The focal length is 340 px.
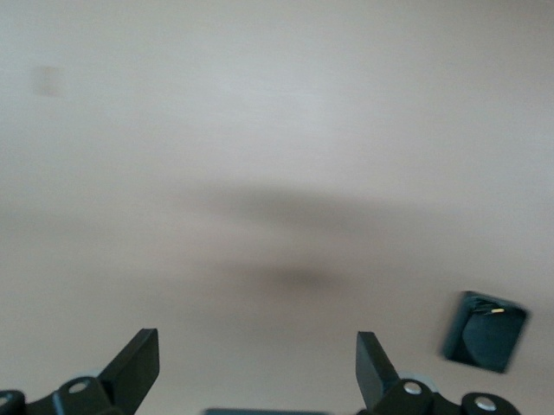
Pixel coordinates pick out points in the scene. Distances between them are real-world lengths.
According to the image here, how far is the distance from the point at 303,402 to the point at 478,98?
1.293 ft

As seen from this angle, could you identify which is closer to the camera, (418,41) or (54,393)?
(54,393)

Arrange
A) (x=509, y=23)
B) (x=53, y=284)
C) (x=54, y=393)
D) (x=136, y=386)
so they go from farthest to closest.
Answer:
(x=53, y=284), (x=509, y=23), (x=136, y=386), (x=54, y=393)

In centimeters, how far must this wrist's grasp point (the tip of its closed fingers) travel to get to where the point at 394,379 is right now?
7.2

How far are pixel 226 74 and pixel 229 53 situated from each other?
0.021m

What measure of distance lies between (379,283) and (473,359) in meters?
0.140

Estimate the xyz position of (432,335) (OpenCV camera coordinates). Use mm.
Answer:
(177, 144, 386)

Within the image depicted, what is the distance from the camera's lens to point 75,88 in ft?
1.137

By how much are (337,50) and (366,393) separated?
0.305 metres

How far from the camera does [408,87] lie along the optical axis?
33.3 cm

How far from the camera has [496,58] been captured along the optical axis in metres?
0.324

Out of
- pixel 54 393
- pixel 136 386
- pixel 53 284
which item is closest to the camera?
pixel 54 393

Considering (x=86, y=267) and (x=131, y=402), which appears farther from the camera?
(x=86, y=267)

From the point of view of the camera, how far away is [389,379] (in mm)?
113

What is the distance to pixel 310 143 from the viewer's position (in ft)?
1.144

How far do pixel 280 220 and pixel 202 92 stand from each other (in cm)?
15.5

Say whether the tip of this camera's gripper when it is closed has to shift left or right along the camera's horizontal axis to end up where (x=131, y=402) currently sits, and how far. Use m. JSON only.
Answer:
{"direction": "left", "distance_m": 0.045}

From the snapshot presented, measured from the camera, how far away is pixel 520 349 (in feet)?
1.262

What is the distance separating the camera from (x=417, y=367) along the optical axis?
0.395 meters

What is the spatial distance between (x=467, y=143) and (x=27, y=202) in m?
0.481

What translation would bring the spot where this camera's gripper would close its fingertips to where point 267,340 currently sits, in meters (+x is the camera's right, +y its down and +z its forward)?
(-0.005, 0.090, 0.230)

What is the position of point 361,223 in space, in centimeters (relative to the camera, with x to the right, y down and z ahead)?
(8.8, 1.3, 36.3)

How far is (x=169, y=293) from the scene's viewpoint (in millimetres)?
388

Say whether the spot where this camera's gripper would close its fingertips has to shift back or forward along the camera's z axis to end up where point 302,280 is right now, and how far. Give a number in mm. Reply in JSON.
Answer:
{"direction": "forward", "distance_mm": 214}

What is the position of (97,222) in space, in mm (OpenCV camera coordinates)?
(-205, 13, 375)

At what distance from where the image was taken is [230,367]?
0.403m

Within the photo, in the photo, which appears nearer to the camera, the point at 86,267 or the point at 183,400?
the point at 86,267
